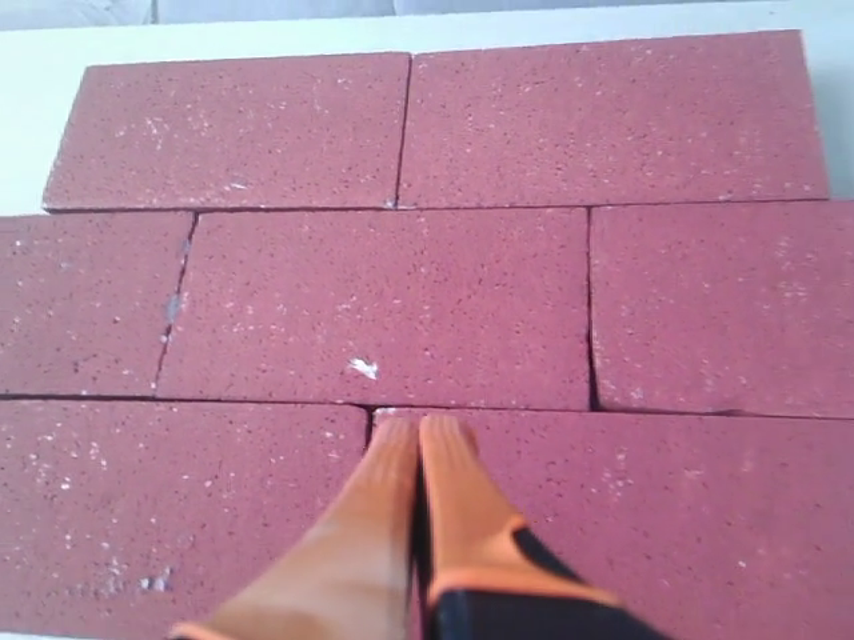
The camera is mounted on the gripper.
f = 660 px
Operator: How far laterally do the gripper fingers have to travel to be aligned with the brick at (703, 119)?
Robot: right: 6.5 inches
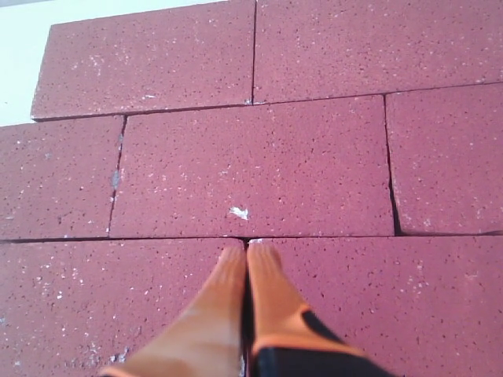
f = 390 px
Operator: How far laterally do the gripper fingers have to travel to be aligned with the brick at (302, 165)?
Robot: right: 1.8 inches
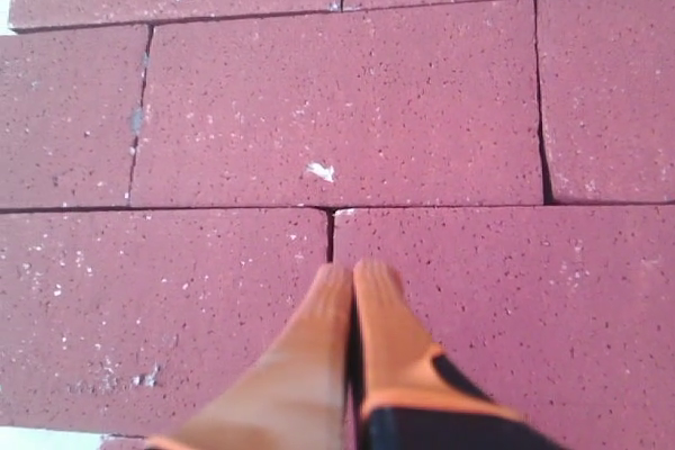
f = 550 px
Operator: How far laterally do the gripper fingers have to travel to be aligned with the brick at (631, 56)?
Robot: right: 5.8 inches
